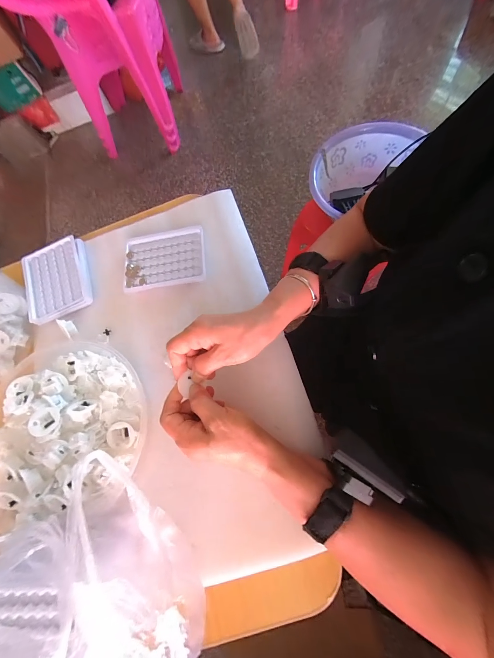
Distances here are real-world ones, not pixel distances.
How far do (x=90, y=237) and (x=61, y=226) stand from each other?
94.1cm

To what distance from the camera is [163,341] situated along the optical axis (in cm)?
38.2

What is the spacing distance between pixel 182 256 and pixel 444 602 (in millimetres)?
459

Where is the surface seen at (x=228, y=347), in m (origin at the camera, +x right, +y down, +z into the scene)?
(-0.019, 0.019, 0.274)

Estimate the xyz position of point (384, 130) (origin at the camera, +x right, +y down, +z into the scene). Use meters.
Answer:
(0.343, -0.495, 0.659)

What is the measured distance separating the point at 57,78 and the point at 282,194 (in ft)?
5.383

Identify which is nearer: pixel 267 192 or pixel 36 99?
pixel 267 192

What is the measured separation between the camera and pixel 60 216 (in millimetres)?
1166

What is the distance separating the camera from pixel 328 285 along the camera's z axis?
29.6cm

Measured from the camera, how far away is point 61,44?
3.877ft

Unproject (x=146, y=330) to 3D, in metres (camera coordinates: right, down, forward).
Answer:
(-0.149, 0.002, 0.392)

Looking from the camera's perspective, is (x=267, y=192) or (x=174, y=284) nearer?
(x=174, y=284)

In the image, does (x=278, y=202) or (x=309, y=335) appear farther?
(x=278, y=202)

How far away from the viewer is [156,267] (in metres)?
0.411

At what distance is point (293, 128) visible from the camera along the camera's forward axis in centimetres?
146.5

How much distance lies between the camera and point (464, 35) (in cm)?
162.3

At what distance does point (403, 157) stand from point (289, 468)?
74.4 cm

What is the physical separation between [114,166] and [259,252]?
41.31 inches

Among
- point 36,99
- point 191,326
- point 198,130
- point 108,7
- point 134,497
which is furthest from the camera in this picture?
point 36,99

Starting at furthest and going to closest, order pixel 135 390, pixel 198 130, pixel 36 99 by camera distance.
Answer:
pixel 36 99 > pixel 198 130 > pixel 135 390

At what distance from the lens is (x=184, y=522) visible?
0.941ft

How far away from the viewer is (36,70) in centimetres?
158.3

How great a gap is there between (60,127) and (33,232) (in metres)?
0.958
